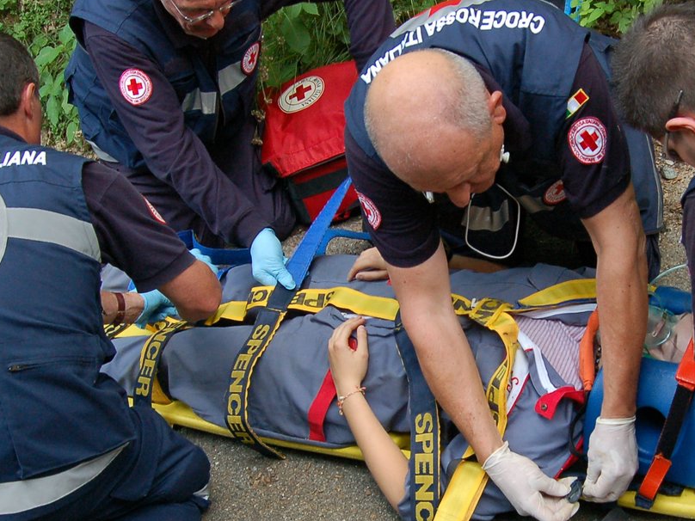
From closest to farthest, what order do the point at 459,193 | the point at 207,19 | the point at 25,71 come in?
the point at 459,193 < the point at 25,71 < the point at 207,19

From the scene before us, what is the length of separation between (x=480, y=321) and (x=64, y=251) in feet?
3.60

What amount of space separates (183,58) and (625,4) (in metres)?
1.79

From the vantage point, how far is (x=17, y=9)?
223 inches

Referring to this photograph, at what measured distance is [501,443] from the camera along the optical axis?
239 centimetres

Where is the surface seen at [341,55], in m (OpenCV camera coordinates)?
(-0.01, -0.96, 4.49)

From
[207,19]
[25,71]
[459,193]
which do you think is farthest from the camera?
[207,19]

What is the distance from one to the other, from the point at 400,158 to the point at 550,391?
2.65 ft

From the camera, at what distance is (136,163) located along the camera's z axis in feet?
12.8

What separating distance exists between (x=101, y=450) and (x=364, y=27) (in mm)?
2242

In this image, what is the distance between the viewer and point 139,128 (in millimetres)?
3621

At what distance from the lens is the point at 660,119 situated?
1.91 meters

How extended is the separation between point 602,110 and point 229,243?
179 centimetres

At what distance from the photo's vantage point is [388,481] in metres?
2.50

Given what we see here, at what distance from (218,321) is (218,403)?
29 centimetres

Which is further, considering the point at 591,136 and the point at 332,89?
the point at 332,89

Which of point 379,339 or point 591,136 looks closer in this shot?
point 591,136

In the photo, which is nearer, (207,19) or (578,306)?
(578,306)

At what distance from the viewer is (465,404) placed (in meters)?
2.40

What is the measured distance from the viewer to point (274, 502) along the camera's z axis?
2.75m

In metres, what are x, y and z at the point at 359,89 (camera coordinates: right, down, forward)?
(0.04, -0.44, 2.44)

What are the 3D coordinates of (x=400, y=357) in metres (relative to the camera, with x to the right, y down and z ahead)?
(0.15, 0.28, 2.68)

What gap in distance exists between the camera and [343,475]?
2.77 metres
